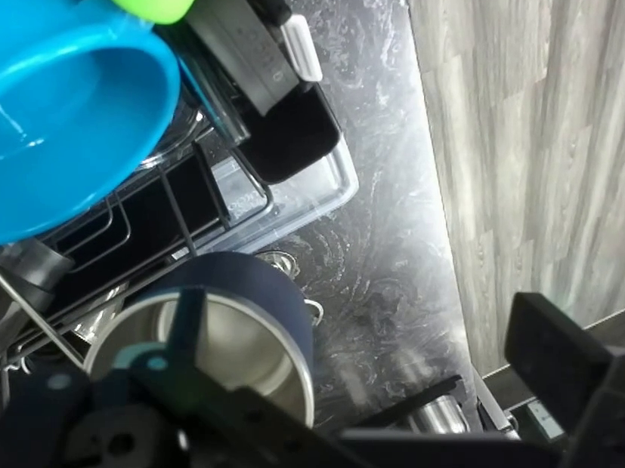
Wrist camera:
I want the depth gap: how far behind the point at <603, 446> is the point at <573, 178>, in m? Digits only. 2.84
Which object has the greater depth, the point at <588, 209> or the point at <445, 150>? point at <588, 209>
Estimate, in the real 3D scene, the distance from the point at <573, 178> to the point at <603, 446>. Give it in m. Digits only. 3.11
